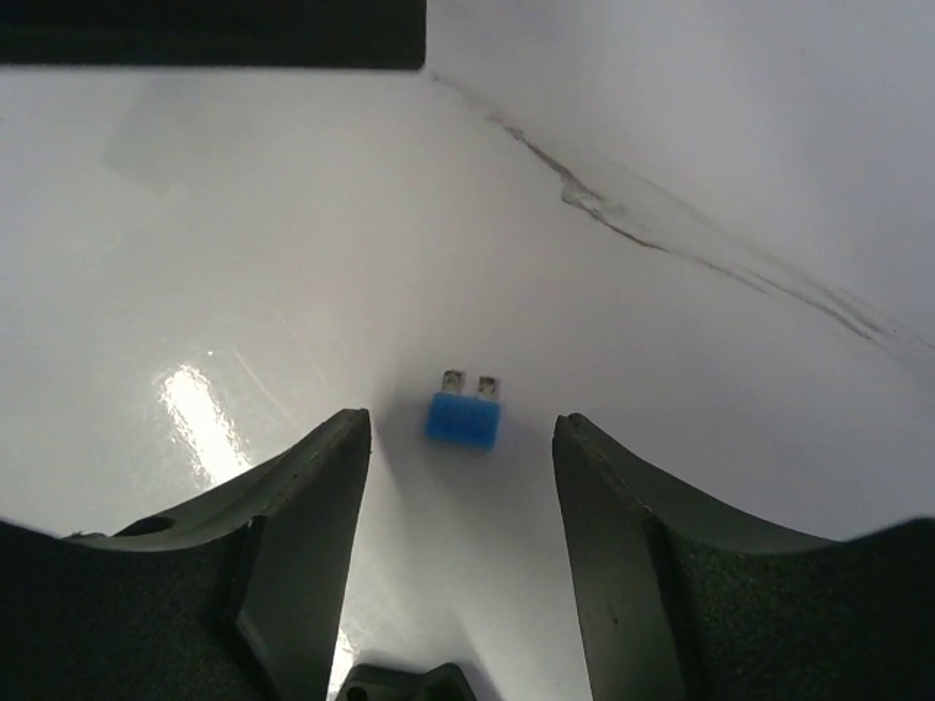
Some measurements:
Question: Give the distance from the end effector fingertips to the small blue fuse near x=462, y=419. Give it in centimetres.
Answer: 1.0 cm

